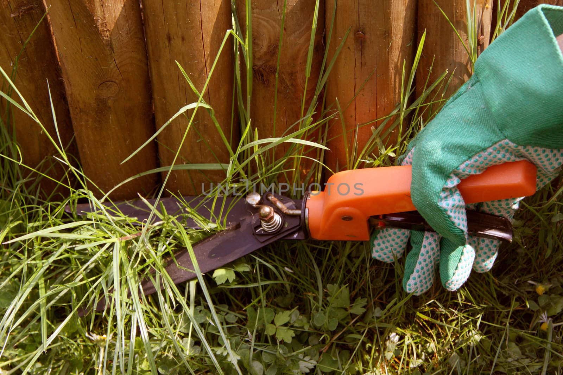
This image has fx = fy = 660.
Report the point-to-point distance between the garden shears seen at column 319, row 214 and the orange plastic handle seen at column 394, row 195.
Approx. 6.2 cm.
Give me the depth of the garden shears.
Approx. 45.9 cm.
Length of the straight line joining the surface at column 136, row 101 and the surface at column 517, row 280?
Approx. 32.4 cm.
Hey, which is nearer the camera, the orange plastic handle or the surface at column 517, row 280?
The orange plastic handle.
depth of the surface at column 136, row 101
Approx. 50.4 cm.
